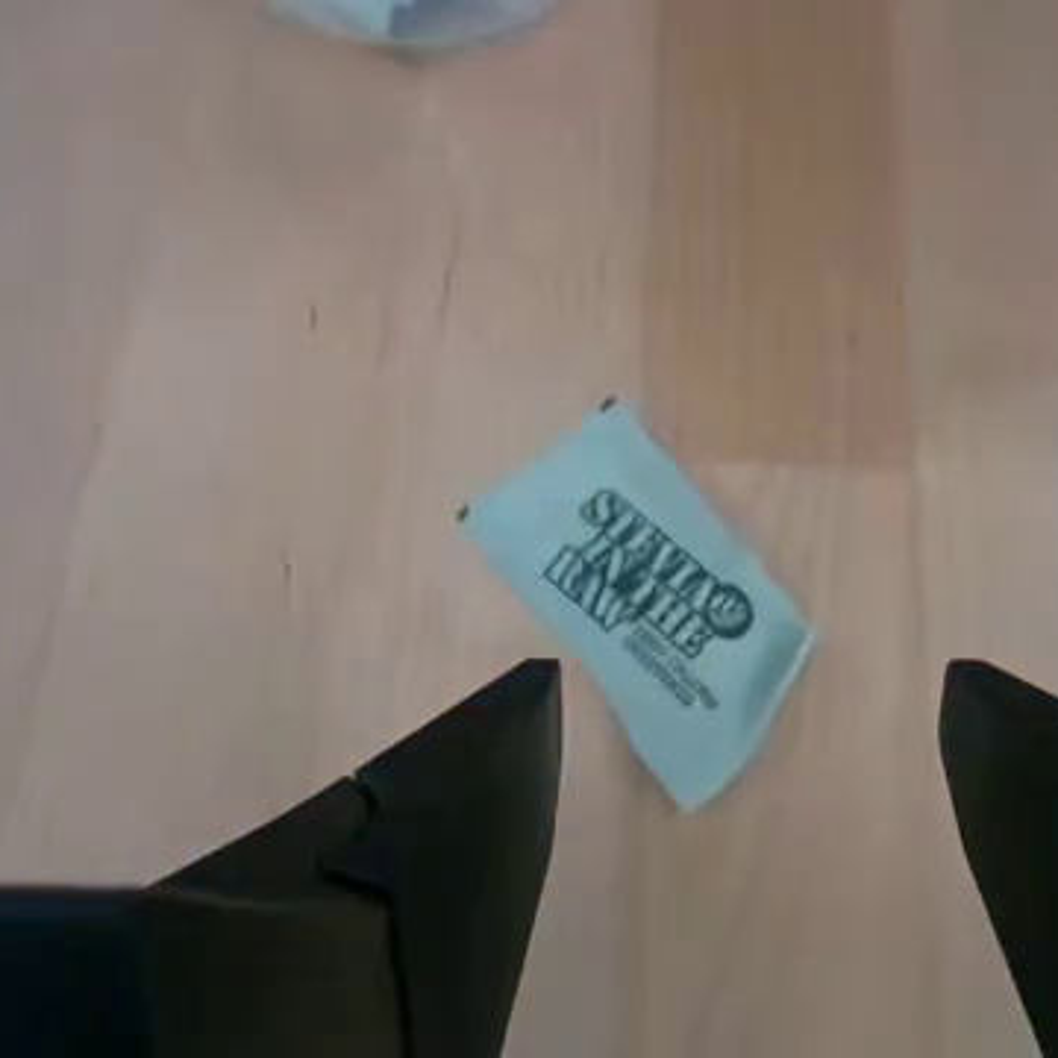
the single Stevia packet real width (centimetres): 3.3
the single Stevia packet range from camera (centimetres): 15.5
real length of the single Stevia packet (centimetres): 6.0
